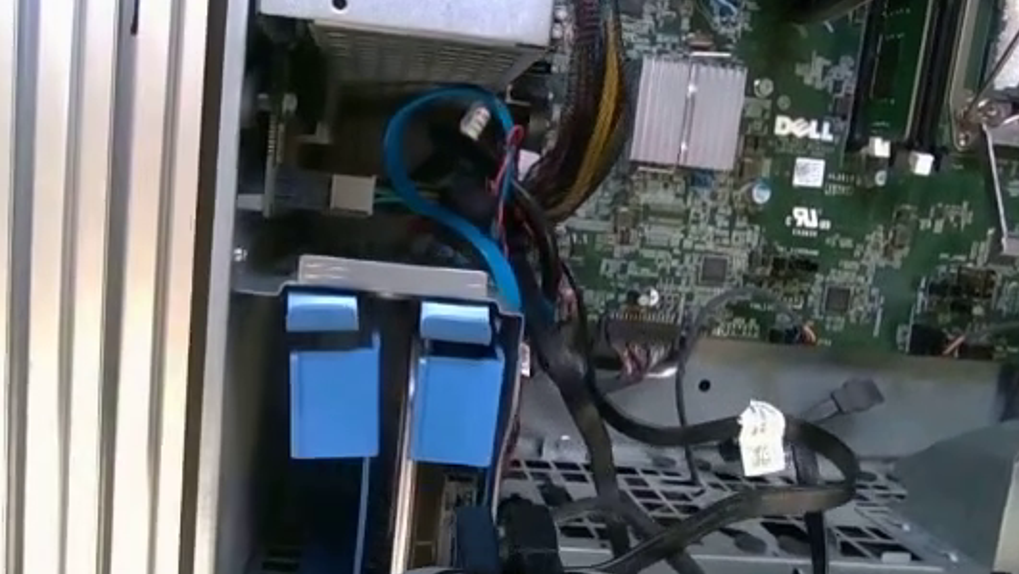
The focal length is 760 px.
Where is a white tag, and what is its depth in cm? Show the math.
Position in the image: (764, 425)
Edges: (760, 401), (763, 474)
Span in the image = √((763 - 760)² + (474 - 401)²) = 73 px
Real span ≈ 2.1 cm
Distance from the camera = focal length · real span / span in the image = 760 · 2.1 / 73 = 21.9 cm
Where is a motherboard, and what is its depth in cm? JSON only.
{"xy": [849, 200], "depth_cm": 32.4}
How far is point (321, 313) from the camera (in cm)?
17.4
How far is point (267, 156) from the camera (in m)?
0.188
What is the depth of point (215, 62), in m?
0.156
